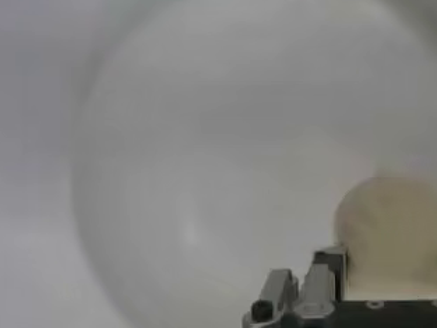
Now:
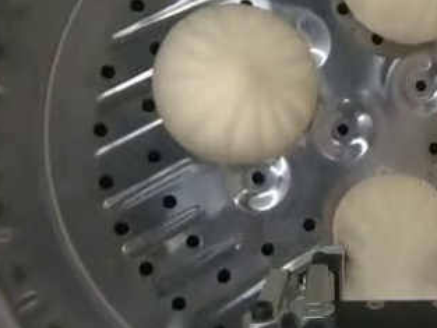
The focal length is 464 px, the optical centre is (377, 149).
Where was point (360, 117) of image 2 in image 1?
out of view
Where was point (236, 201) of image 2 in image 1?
out of view
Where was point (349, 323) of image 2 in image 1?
on the gripper
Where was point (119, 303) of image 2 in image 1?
out of view
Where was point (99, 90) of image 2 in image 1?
out of view
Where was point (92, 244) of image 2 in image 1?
out of view
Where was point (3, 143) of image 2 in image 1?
out of view
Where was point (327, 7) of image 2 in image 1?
out of view
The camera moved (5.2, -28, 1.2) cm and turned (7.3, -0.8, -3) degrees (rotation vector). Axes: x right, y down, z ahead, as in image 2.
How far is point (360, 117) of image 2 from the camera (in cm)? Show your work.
In image 1: out of view, so can't triangulate
Depth: about 24.7 cm
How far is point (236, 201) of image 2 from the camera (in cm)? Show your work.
In image 1: out of view, so can't triangulate
Depth: about 22.9 cm
